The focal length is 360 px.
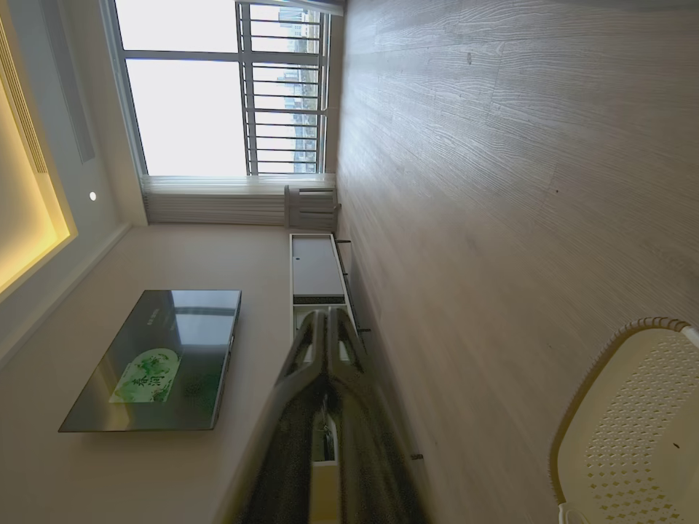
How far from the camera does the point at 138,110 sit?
3.794 metres

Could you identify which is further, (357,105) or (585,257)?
(357,105)

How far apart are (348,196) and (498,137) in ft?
7.180

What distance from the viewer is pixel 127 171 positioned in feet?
12.037

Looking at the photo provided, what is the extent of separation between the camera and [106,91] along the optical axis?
3.326 meters

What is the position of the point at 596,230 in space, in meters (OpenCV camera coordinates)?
(0.397, -0.051, 0.601)

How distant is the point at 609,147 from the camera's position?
57.3 cm

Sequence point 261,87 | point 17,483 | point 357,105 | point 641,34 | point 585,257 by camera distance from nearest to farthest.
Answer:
point 641,34, point 585,257, point 17,483, point 357,105, point 261,87

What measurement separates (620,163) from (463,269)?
0.546 metres

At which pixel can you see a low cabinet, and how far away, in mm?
(313, 269), 2341 mm

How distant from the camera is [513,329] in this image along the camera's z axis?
0.837 m

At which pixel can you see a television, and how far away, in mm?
[157,360], 2020 mm

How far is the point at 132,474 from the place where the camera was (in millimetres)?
1559

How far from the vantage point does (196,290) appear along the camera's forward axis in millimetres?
2810

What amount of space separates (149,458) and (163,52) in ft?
12.441

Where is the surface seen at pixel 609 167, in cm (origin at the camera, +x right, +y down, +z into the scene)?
(39.9, -14.5, 57.4)

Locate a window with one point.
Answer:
(222, 88)

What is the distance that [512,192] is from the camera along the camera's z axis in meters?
0.822

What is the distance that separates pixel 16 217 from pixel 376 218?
274.7 cm

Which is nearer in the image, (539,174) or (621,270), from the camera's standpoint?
(621,270)
